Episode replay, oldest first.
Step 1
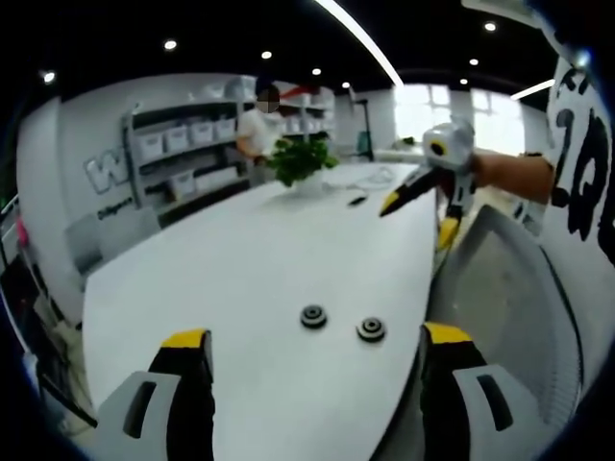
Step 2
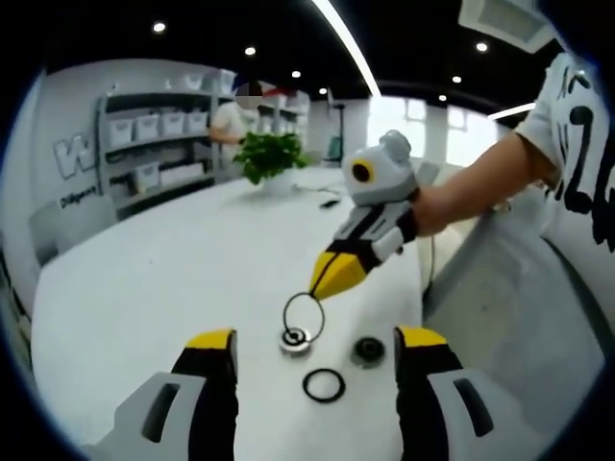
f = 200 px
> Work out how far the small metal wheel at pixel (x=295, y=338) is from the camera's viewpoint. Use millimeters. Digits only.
230
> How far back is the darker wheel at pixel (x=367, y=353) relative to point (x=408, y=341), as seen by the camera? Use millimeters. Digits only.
122
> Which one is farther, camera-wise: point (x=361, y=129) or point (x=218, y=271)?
point (x=361, y=129)
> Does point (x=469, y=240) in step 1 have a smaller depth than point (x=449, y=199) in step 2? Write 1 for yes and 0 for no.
0
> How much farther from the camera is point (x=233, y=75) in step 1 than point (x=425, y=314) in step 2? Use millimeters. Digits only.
2211
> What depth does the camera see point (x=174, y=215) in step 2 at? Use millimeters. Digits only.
721
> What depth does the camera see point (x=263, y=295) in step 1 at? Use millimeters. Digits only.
401
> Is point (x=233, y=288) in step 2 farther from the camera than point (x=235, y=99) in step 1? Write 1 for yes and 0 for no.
0
